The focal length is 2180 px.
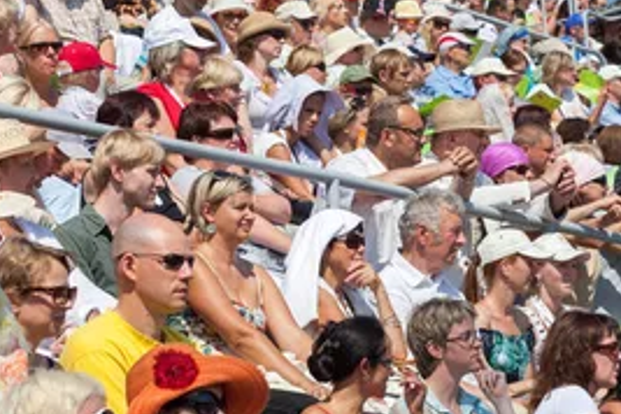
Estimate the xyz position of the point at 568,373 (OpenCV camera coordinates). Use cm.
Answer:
(95, 61, 801)

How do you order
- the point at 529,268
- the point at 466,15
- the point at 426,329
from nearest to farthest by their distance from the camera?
1. the point at 426,329
2. the point at 529,268
3. the point at 466,15

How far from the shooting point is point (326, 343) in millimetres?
7117

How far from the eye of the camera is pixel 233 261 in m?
8.16

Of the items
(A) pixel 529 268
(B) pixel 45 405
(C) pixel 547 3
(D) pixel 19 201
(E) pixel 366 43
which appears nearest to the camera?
(B) pixel 45 405

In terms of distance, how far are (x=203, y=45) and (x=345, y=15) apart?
3.90 m

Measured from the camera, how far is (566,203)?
1066cm

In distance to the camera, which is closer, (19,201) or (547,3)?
(19,201)

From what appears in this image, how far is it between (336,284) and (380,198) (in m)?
1.08

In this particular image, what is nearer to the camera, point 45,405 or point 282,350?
point 45,405

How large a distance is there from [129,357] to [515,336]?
291 cm

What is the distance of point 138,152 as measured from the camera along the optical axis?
8.03 metres

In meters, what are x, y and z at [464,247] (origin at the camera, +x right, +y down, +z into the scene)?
(0.70, 0.19, 9.95)

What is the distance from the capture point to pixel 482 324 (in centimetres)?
909

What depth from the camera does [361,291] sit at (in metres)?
8.85

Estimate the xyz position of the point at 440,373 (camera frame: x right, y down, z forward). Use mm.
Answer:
(456, 582, 7615)

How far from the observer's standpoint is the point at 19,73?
9.53m

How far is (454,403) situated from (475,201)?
8.01ft

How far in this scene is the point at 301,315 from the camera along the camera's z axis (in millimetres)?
8490

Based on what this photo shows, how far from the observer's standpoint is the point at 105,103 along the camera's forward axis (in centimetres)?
916

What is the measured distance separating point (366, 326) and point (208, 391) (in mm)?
1501

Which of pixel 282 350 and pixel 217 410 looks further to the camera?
pixel 282 350

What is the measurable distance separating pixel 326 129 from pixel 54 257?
5137mm
